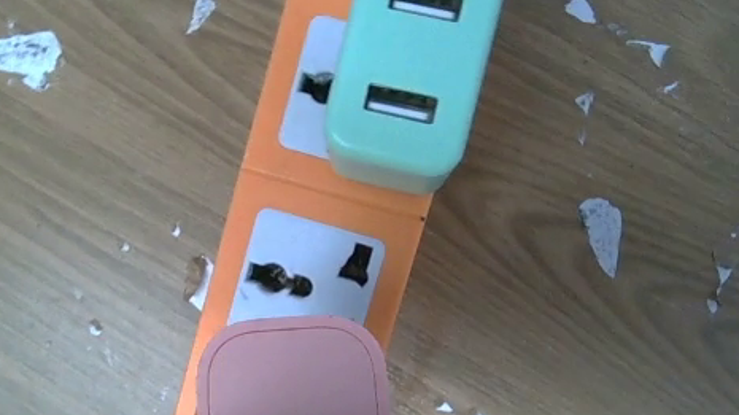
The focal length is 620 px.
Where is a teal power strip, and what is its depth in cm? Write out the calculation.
Position in the image: (426, 10)
Edge pixels: (344, 47), (481, 81)
Apparent size = sqrt((481 - 344)**2 + (81 - 47)**2) = 141 px
Physical size ~ 2.5 cm
Depth = focal length * physical size / apparent size = 620 * 2.5 / 141 = 11.0 cm
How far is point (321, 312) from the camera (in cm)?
15.9
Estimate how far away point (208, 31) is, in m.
0.189
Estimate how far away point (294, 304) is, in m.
0.160
